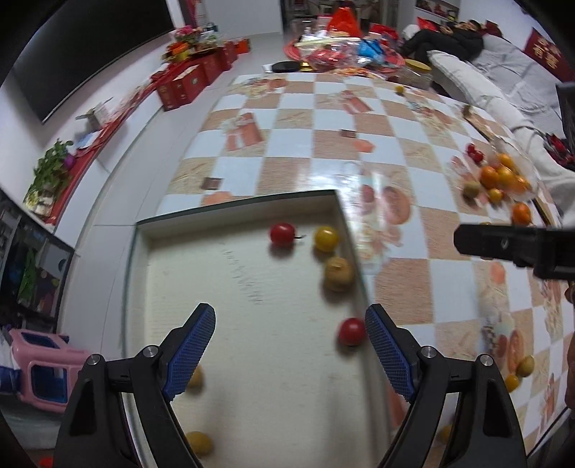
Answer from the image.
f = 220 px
- depth reading for the shallow cream tray at x=172, y=230 (cm): 21.0
- depth reading for the surface at x=115, y=179 (cm): 114.1
- depth reading for the yellow fruit at x=326, y=237 (cm): 19.4
- depth reading for the surface at x=139, y=283 (cm): 18.4
- depth reading for the surface at x=242, y=171 (cm): 26.2
- depth reading for the red tomato at x=282, y=234 (cm): 19.6
- estimated depth of the tan fruit at x=339, y=274 (cm): 16.9
